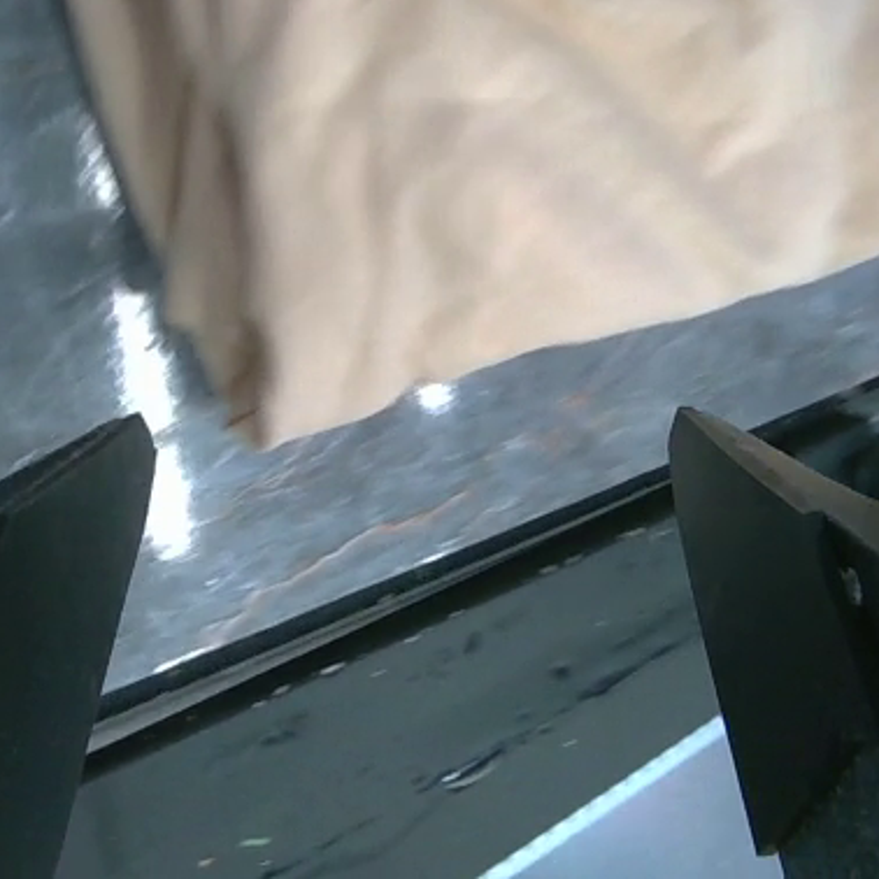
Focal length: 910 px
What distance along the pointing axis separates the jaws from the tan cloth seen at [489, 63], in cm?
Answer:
about 10.4 centimetres
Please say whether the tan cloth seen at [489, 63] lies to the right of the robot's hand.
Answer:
yes
